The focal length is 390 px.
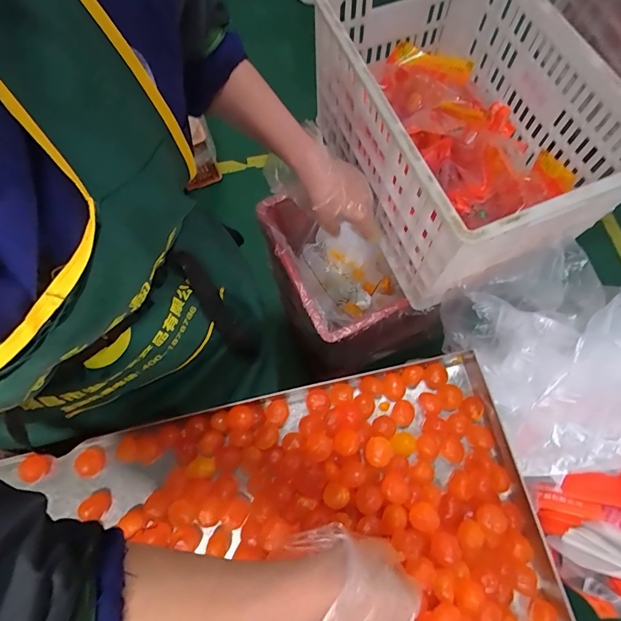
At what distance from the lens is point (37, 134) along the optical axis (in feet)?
0.625

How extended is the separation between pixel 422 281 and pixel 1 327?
509 millimetres

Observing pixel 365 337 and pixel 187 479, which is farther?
pixel 365 337

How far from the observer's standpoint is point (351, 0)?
566 mm

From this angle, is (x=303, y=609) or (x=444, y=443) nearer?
(x=303, y=609)

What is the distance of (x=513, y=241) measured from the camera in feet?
1.636

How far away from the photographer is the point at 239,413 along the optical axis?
0.481 metres

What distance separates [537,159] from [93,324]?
67.9cm

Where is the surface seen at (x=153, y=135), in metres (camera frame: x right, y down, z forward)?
(-0.107, -0.120, 0.265)

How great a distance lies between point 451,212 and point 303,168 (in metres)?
0.180

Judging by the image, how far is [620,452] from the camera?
583 mm

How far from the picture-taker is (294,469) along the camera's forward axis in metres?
0.468

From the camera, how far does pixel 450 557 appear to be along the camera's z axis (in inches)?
16.61

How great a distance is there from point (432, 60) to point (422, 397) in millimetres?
582

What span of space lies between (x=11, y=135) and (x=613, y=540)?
768 mm

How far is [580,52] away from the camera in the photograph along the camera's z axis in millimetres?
471

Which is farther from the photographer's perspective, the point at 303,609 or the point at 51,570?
the point at 303,609

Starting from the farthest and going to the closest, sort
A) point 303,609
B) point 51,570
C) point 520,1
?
1. point 520,1
2. point 303,609
3. point 51,570

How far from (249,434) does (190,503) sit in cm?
9.8

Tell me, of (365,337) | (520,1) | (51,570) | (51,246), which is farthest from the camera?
(365,337)

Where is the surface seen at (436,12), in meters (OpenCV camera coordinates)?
(0.211, -0.499, 0.618)

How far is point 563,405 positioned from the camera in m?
0.575

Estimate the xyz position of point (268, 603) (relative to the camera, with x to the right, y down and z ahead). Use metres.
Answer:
(-0.030, 0.217, 0.305)
